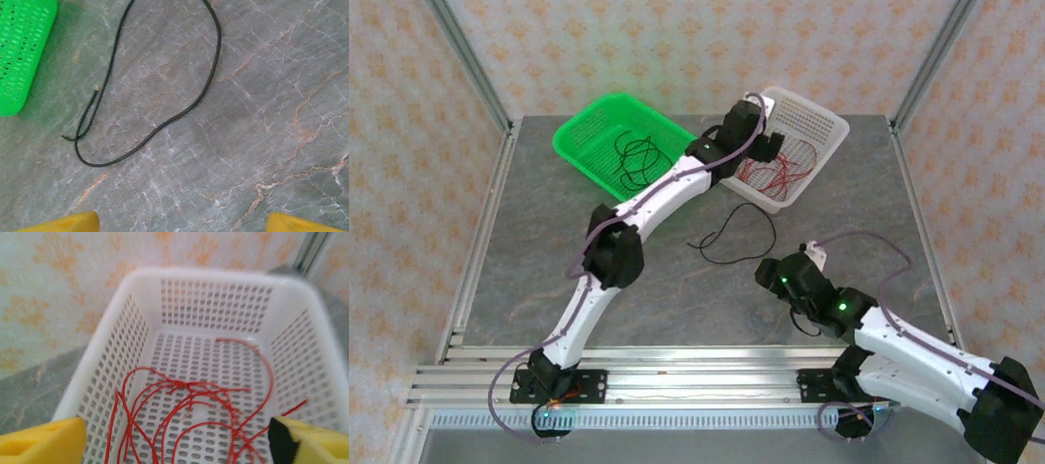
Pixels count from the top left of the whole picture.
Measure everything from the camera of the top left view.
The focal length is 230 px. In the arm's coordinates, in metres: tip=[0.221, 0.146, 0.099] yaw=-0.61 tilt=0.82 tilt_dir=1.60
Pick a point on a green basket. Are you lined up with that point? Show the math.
Green basket: pixel (16, 49)
Spot straight below the gripper: (248, 203)
Gap right in the image ≈ -0.283 m
Gap up in the image ≈ 0.185 m
Image right, in the arm's axes = (cos(yaw), sin(yaw)) = (cos(-0.61), sin(-0.61)) = (0.820, -0.573)
Image up, in the arm's axes = (-sin(yaw), cos(yaw)) = (0.573, 0.820)
Move = gap right × image right + gap up × image up = -0.283 × (0.820, -0.573) + 0.185 × (0.573, 0.820) = (-0.126, 0.314) m
New position = tip + move = (0.221, 0.146) + (-0.126, 0.314) = (0.095, 0.460) m
Length of the move = √((-0.126)² + 0.314²) = 0.338 m
Lined up (within 0.02 m)? 0.338 ≥ 0.02, so no
